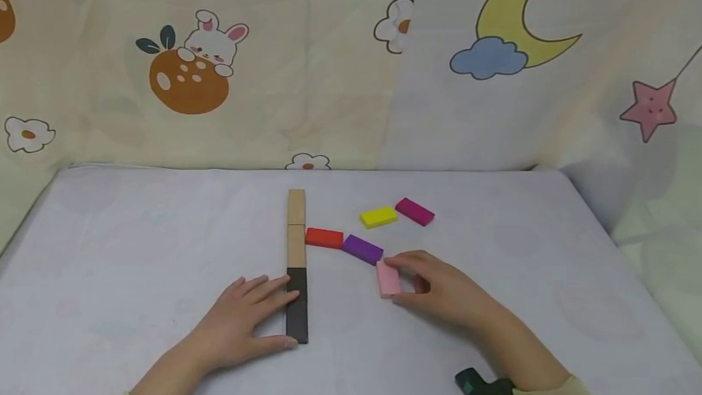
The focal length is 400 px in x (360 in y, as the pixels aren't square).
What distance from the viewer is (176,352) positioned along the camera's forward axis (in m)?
0.478

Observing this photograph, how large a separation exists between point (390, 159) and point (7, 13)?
0.671 m

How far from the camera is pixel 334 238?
674 mm

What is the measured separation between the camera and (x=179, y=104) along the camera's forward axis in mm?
626

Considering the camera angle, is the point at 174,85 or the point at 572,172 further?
the point at 572,172

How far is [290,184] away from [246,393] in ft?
1.281

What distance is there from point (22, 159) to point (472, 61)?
2.508 ft

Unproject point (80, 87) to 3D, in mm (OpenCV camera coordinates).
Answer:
(-446, -202, 590)

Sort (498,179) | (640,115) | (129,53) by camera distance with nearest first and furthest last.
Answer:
(129,53) < (640,115) < (498,179)

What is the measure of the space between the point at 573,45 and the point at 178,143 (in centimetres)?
65.5

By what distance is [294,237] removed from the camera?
665 mm

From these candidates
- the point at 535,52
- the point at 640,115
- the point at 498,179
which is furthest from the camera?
the point at 498,179

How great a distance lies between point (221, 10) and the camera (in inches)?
19.82

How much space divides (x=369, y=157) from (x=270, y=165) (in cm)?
19.4

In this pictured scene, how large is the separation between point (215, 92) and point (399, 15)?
29.9cm

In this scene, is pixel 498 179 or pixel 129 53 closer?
pixel 129 53

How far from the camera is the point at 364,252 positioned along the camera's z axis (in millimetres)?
663

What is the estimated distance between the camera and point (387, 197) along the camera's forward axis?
0.752m

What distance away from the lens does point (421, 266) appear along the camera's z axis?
0.607 metres

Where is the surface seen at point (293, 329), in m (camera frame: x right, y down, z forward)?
(-0.080, 0.200, 0.558)

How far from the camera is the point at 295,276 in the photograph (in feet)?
2.045

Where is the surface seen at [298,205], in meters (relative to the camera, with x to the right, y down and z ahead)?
(-0.094, 0.015, 0.713)

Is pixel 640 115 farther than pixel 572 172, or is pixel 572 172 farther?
pixel 572 172
